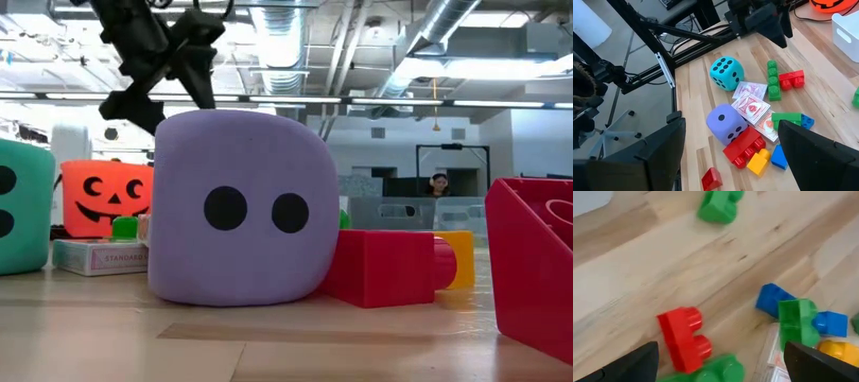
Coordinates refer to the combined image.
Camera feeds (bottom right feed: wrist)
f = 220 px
(1) Any idea how wide the red brick at pixel 684,337 is, in meters? Just the number.
Solution: 0.038
(2) Okay, and how long is the red brick at pixel 684,337, in meters? Just the number.
Solution: 0.063
